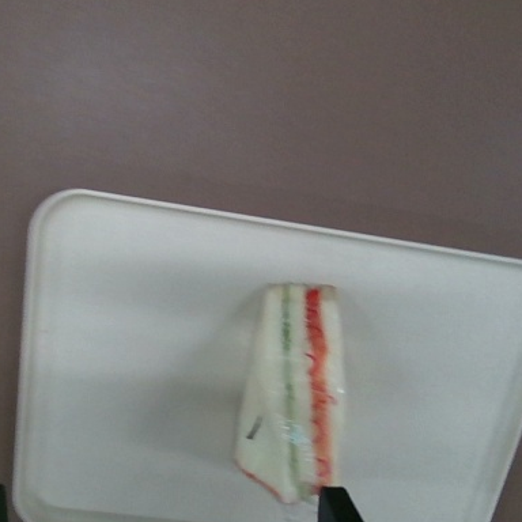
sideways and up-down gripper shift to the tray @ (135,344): left by 3.8 centimetres and up by 0.1 centimetres
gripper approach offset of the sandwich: 14.8 centimetres
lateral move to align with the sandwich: right by 6.7 centimetres
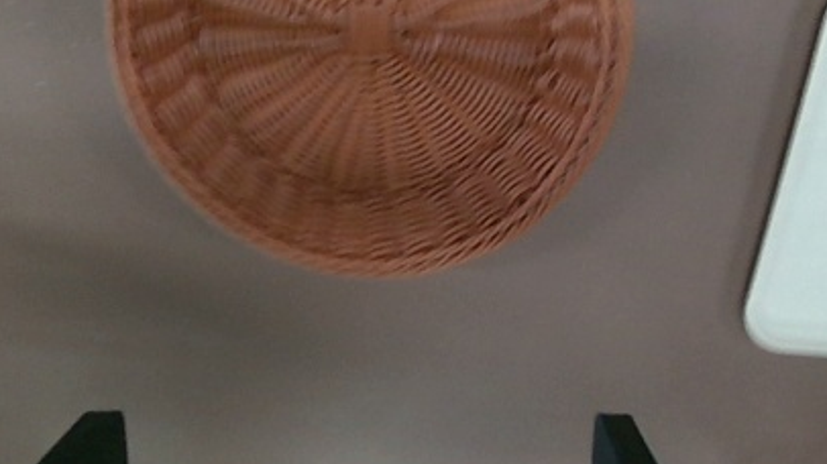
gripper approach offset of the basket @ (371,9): 33.2 centimetres
